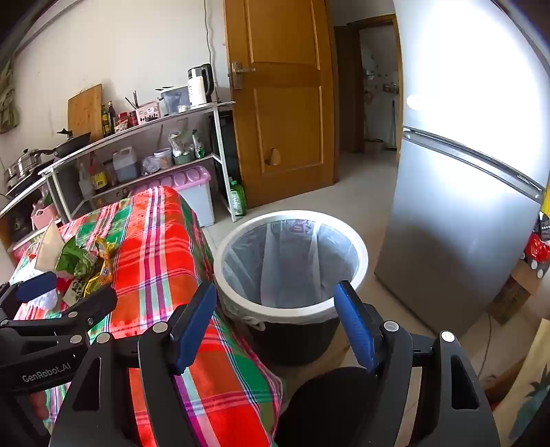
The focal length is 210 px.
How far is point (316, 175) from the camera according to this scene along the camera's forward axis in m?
1.562

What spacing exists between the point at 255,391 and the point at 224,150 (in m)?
1.357

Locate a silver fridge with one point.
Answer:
[464, 206]

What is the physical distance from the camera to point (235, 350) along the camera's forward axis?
0.185 m

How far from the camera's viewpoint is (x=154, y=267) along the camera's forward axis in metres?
0.246

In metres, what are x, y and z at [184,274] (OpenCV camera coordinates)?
(-0.108, 0.052, 0.239)

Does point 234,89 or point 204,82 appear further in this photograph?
point 234,89

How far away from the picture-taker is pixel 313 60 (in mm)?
1079

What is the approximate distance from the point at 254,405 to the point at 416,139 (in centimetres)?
67.7

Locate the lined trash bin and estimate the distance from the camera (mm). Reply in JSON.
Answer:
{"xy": [292, 309], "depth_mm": 237}

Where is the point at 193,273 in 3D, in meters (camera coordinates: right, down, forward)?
(-0.103, 0.054, 0.258)

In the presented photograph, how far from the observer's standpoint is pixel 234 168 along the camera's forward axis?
52.06 inches

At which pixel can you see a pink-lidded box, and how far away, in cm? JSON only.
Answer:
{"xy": [193, 186], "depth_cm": 110.0}

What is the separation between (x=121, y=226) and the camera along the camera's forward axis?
1.160 feet

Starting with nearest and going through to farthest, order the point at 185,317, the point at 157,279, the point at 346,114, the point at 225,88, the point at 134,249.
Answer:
the point at 185,317 → the point at 157,279 → the point at 134,249 → the point at 225,88 → the point at 346,114

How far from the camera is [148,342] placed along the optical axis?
0.061 meters

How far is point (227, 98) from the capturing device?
4.262ft

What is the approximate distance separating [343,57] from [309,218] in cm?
276.8

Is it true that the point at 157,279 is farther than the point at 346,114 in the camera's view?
No

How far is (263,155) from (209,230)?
582mm
